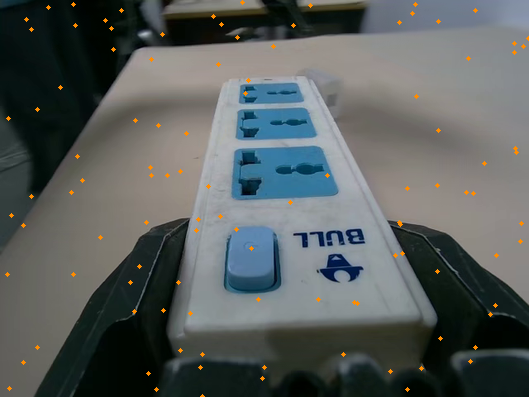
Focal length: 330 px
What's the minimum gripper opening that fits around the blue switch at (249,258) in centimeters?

1.1 cm

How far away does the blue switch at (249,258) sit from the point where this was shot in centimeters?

6.9 cm

